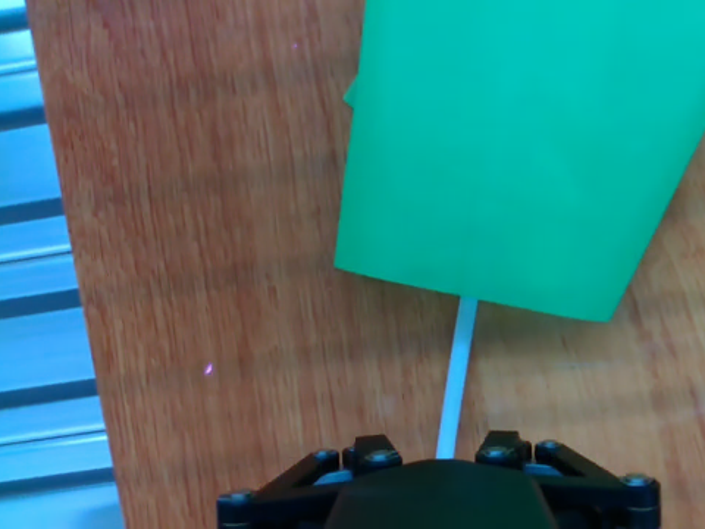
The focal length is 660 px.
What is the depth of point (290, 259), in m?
0.28
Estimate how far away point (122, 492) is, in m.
0.29
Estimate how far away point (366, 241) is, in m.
0.26
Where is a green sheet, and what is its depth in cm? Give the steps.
Location: (533, 110)
Endpoints: (353, 120), (687, 161)
Size in the image = √((687 - 353)² + (161 - 120)²) = 337 px
Actual size ≈ 13.1 cm
Distance from the camera = focal length · actual size / size in the image = 660 · 13.1 / 337 = 25.7 cm
